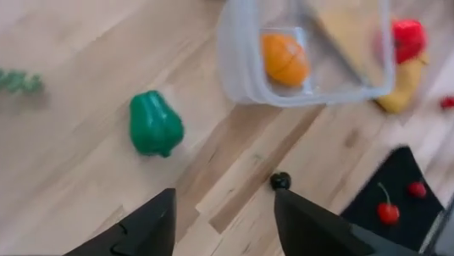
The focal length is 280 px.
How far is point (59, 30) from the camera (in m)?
0.234
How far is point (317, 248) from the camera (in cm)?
7.5
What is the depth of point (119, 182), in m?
0.256
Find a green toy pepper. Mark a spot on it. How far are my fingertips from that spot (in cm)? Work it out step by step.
Where the fingertips would meet: at (231, 203), depth ~ 11.0 cm
Green toy pepper: at (156, 125), depth ~ 22.5 cm
Forward = object depth - fingertip depth = 22.5 - 11.0 = 11.5 cm
Right of the fingertips ~ -5.1 cm
Down from the fingertips ~ -4.3 cm
Total distance = sqrt(forward**2 + right**2 + down**2) = sqrt(11.5**2 + (-5.1)**2 + (-4.3)**2) = 13.3 cm
